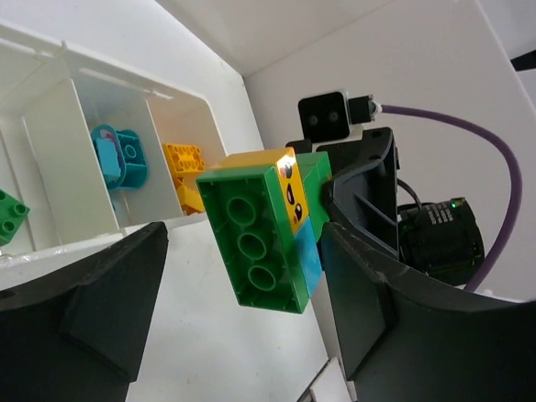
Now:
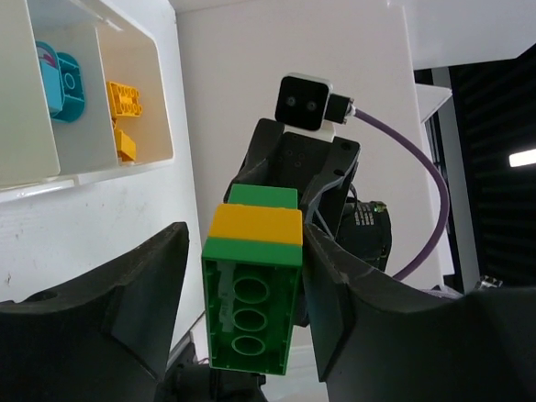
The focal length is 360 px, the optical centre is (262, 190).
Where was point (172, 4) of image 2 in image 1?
[237, 71]
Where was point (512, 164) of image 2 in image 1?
out of view
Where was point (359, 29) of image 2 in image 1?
[427, 34]
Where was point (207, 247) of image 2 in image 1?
moved
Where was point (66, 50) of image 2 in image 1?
[127, 127]
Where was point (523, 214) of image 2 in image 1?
out of view
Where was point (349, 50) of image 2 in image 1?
[421, 57]
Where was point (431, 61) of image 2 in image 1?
out of view
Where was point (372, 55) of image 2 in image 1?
[449, 55]
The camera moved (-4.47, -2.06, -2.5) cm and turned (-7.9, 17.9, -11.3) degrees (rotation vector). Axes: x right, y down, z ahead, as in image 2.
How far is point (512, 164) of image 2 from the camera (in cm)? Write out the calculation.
In image 1: out of view, so can't triangulate
Depth by eye: about 354.8 cm
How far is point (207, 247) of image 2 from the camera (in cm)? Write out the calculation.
In image 1: it moved, so can't triangulate
Depth by eye: about 12.1 cm
